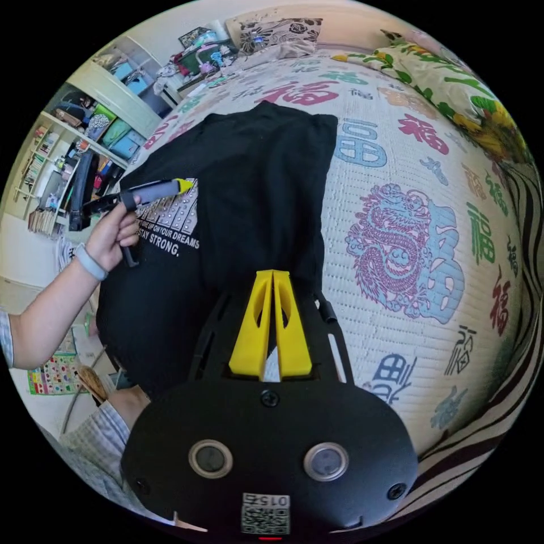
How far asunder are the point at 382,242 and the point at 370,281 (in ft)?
0.157

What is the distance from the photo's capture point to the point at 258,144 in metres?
0.220

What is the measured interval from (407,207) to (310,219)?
0.436ft

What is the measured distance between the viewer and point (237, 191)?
216 mm

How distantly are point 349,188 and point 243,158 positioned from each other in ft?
0.581

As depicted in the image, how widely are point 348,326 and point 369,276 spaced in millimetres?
58

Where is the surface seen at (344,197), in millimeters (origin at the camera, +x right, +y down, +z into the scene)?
(92, -97, 172)

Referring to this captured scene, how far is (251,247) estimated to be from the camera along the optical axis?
0.203 m

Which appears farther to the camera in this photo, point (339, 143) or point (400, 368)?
point (339, 143)

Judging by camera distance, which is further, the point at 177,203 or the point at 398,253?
the point at 177,203

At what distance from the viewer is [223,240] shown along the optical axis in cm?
21.4

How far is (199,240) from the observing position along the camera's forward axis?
22.6 centimetres

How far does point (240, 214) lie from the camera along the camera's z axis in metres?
0.213

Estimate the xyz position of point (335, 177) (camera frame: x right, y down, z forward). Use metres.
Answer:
(0.087, -0.130, 0.178)

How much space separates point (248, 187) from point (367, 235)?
173 millimetres

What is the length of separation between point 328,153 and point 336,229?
0.124m

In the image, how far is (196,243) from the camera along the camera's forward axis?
227 mm

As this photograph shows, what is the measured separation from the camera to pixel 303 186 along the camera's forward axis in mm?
183

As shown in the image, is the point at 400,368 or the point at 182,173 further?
the point at 182,173

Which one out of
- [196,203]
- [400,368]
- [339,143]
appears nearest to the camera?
[400,368]

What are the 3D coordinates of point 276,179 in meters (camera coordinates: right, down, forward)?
(0.009, -0.129, 0.192)

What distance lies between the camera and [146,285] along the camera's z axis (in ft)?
0.836

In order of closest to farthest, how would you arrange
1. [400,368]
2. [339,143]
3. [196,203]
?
[400,368], [339,143], [196,203]
